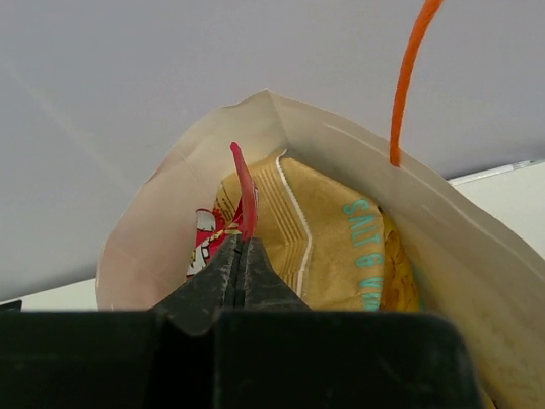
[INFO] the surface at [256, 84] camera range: 296 mm.
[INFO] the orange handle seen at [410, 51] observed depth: 291 mm.
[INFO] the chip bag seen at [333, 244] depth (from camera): 166 mm.
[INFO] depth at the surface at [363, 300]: 153 mm.
